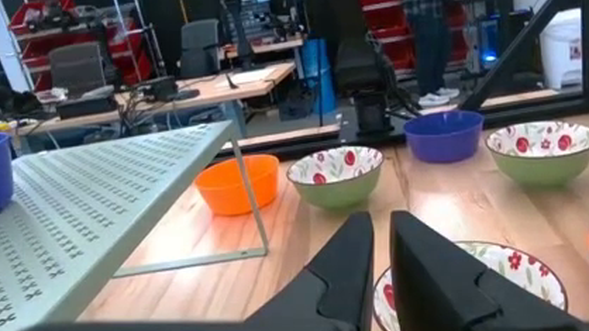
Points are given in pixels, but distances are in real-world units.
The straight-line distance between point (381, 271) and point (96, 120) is 2.09m.
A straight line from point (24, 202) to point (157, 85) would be 1.96m long.
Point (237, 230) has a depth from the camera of 0.58m.
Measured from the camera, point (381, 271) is 0.42m away.
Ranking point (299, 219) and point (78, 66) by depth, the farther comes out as point (78, 66).
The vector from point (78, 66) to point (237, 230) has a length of 2.89m.
